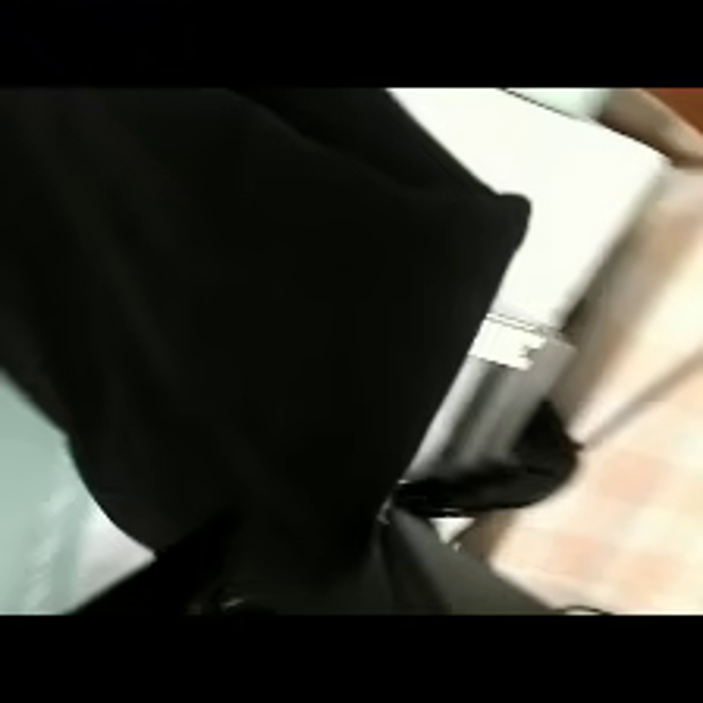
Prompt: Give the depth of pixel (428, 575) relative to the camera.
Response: 15.2 centimeters

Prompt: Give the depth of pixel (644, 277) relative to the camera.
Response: 42.7 centimeters

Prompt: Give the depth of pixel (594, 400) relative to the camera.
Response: 45.9 centimeters

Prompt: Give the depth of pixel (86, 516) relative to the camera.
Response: 44.4 centimeters

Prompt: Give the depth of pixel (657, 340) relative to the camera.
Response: 44.5 centimeters

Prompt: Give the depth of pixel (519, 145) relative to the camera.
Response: 38.2 centimeters

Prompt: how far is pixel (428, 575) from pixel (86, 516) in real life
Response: 33.6 centimeters

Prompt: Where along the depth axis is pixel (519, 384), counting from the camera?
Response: 44.8 centimeters

